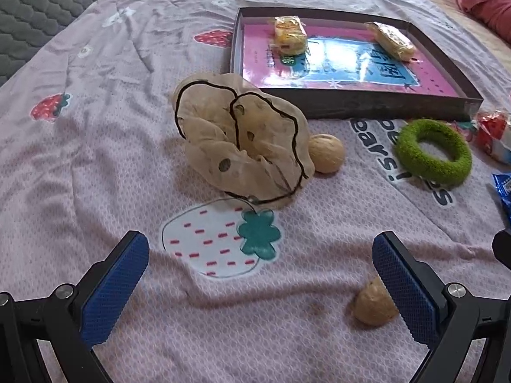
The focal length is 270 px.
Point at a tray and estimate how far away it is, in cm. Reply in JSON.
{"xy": [345, 76], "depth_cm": 29.6}
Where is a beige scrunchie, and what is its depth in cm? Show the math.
Location: (246, 137)
Edge pixels: (172, 101), (310, 176)
Span in pixels = √((310 - 172)² + (176 - 101)²) = 157 px
Actual span ≈ 11.1 cm
Distance from the camera = focal length · actual span / span in pixels = 270 · 11.1 / 157 = 19.1 cm
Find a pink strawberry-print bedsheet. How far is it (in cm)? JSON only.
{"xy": [239, 327], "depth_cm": 12.5}
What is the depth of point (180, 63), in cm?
31.2
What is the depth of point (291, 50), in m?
0.318
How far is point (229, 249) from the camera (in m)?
0.160
